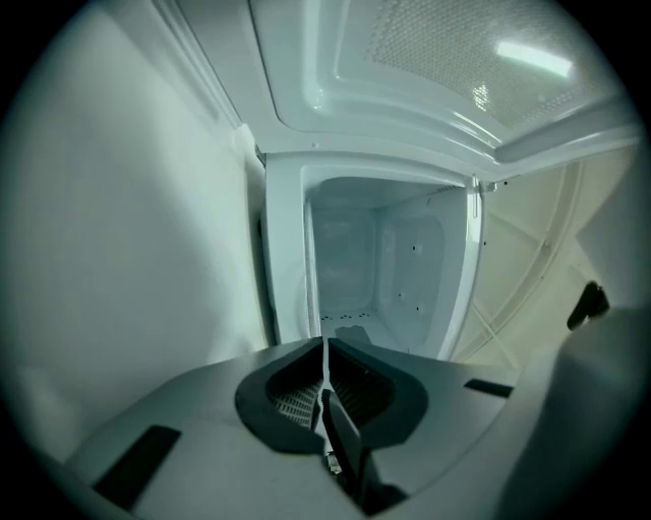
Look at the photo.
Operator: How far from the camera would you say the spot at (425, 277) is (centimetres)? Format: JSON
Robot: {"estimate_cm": 21.8}
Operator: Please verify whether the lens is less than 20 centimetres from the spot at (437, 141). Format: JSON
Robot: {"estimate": true}
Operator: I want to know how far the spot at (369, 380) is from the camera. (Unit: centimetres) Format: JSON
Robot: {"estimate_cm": 6.4}
